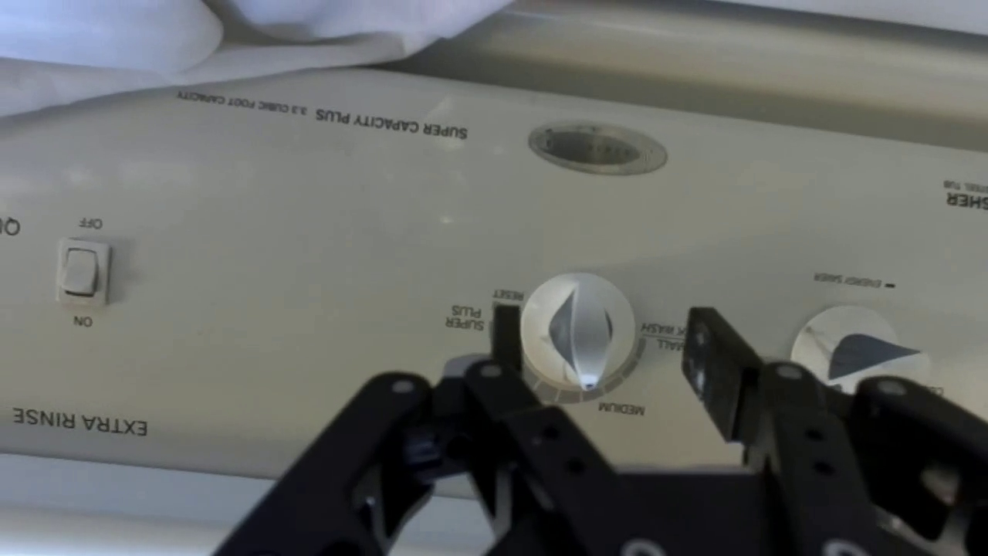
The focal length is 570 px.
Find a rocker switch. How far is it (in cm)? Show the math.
Location: (80, 270)
Endpoints: (80, 304), (85, 241)
Span in the image = √((85 − 80)² + (304 − 241)²) = 63 px
True span ≈ 2.1 cm
Depth = focal length × true span / span in the image = 570 × 2.1 / 63 = 19.0 cm
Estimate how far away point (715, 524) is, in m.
0.084
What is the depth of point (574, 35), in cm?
21.1
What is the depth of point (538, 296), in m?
0.197
